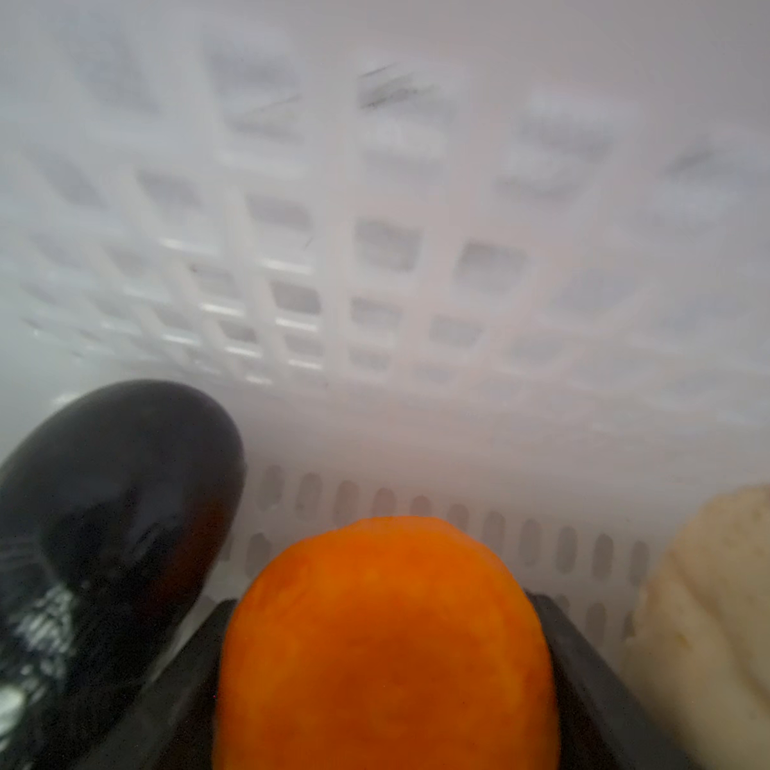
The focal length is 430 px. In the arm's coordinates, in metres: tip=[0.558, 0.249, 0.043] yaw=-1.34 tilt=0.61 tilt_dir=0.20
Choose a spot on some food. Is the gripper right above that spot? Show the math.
Food: at (385, 659)
Where the gripper would land: (376, 619)
Offset right in the picture ≈ 0.001 m
Offset up in the picture ≈ 0.005 m, after correcting for the viewing angle (in raw pixels, the point is below the landing spot)
Picture right, in the arm's axes = (cos(yaw), sin(yaw)) = (cos(-1.34), sin(-1.34)) = (0.229, -0.973)
Picture up, in the arm's axes = (-sin(yaw), cos(yaw)) = (0.973, 0.229)
Move = offset right * picture right + offset up * picture up = 0.001 * (0.229, -0.973) + 0.005 * (0.973, 0.229) = (0.005, 0.000) m
Goal = tip + move = (0.558, 0.249) + (0.005, 0.000) = (0.563, 0.249) m
Length of the move = sqrt(0.005^2 + 0.000^2) = 0.005 m
Lined up (within 0.02 m)? 0.005 < 0.02, so yes
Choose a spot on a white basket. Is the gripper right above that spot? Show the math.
White basket: at (522, 252)
Where the gripper would land: (376, 619)
Offset right in the picture ≈ 0.018 m
Offset up in the picture ≈ 0.057 m
Picture right, in the arm's axes = (cos(yaw), sin(yaw)) = (cos(-1.34), sin(-1.34)) = (0.229, -0.973)
Picture up, in the arm's axes = (-sin(yaw), cos(yaw)) = (0.973, 0.229)
Move = offset right * picture right + offset up * picture up = 0.018 * (0.229, -0.973) + 0.057 * (0.973, 0.229) = (0.060, -0.004) m
Goal = tip + move = (0.558, 0.249) + (0.060, -0.004) = (0.618, 0.245) m
Length of the move = sqrt(0.060^2 + (-0.004)^2) = 0.060 m
Lined up (within 0.02 m)? 0.060 >= 0.02, so no
